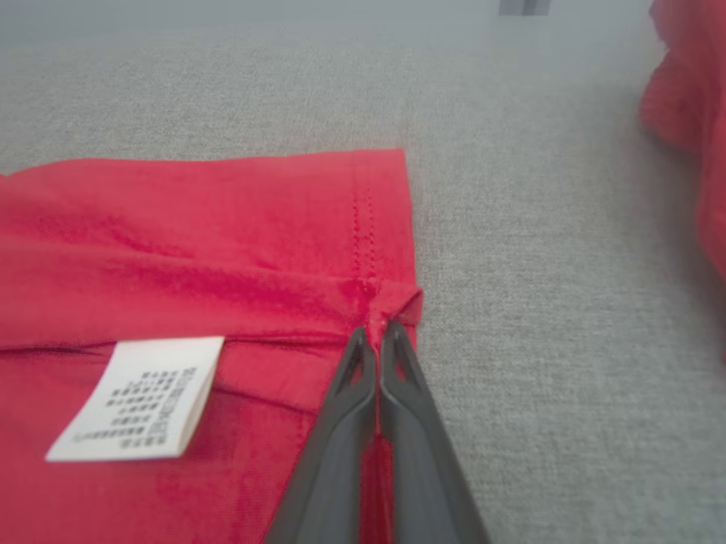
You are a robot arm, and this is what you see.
**Question:** What's the camera's distance to the white care label at (138, 401) in cm?
**Answer:** 8.5 centimetres

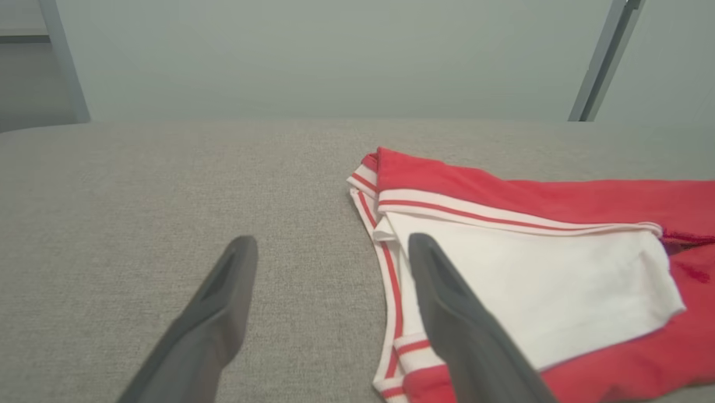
**Question:** What's the camera's distance to the spot at (565, 65) in cm?
**Answer:** 76.5 centimetres

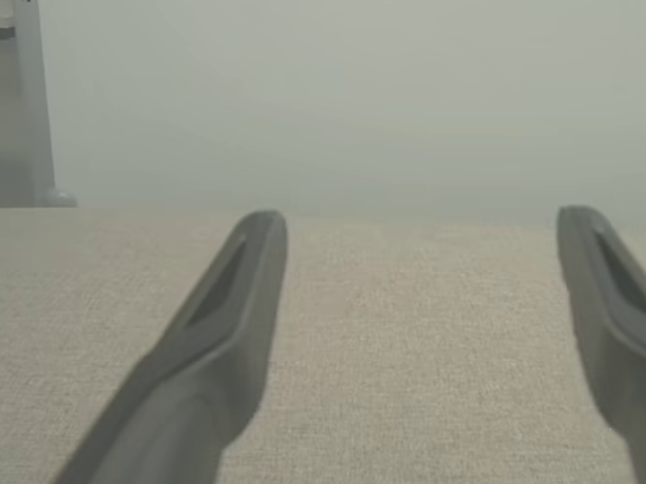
**Question:** What's the camera's distance to the spot at (556, 184) in cm?
**Answer:** 83.7 centimetres

